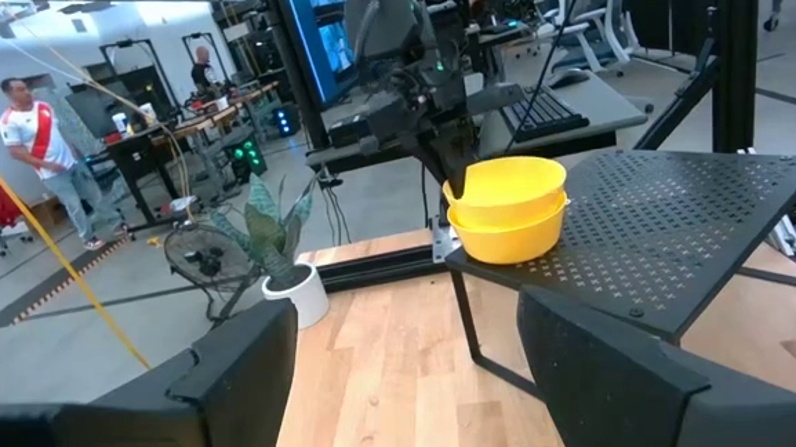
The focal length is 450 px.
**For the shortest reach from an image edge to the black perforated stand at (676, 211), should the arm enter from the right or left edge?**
Right.

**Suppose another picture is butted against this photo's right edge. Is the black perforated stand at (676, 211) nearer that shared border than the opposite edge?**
Yes.

